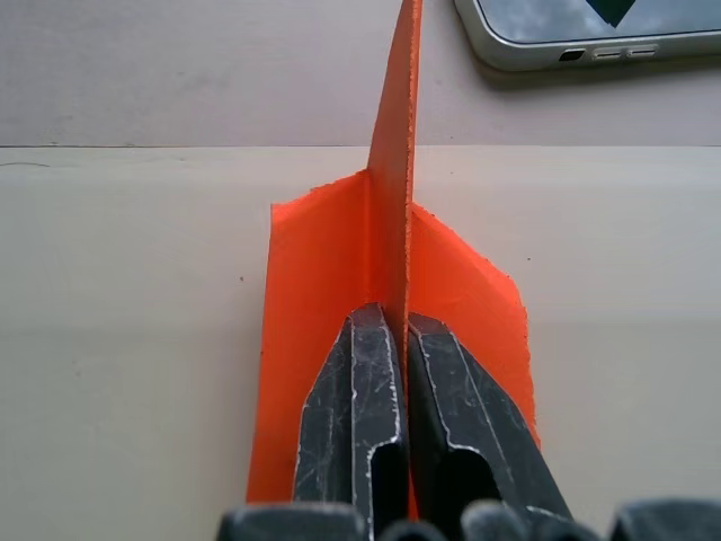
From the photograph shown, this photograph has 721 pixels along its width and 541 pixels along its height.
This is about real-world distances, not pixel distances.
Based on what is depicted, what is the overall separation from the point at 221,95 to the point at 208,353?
0.306 ft

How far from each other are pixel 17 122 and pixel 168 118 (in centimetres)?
4.9

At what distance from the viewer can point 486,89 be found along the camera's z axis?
166 millimetres

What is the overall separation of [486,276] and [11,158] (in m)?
0.15

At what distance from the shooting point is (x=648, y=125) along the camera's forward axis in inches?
6.36

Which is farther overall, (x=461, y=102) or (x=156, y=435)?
(x=461, y=102)

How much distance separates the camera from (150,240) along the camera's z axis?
0.13m

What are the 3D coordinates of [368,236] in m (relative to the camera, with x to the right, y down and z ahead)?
(0.002, -0.008, 0.118)

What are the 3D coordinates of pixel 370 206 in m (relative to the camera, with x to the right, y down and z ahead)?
(0.002, -0.017, 0.122)

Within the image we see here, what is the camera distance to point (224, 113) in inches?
5.97

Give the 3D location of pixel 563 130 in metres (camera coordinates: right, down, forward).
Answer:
(0.073, -0.050, 0.158)

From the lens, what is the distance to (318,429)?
6.2 centimetres

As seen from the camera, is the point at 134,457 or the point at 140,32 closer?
the point at 134,457

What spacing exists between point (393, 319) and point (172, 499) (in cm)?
6.8

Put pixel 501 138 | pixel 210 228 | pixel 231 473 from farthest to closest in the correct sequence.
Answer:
1. pixel 501 138
2. pixel 210 228
3. pixel 231 473

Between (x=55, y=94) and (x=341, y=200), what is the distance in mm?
111

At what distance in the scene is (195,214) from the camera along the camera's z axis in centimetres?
13.2

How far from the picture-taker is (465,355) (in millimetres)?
74

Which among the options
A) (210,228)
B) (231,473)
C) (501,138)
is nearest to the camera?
(231,473)

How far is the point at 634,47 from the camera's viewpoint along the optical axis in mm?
171

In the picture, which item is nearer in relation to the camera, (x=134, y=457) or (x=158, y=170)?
(x=134, y=457)

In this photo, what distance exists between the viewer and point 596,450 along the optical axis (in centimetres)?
11.1

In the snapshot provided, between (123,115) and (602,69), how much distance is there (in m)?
0.18
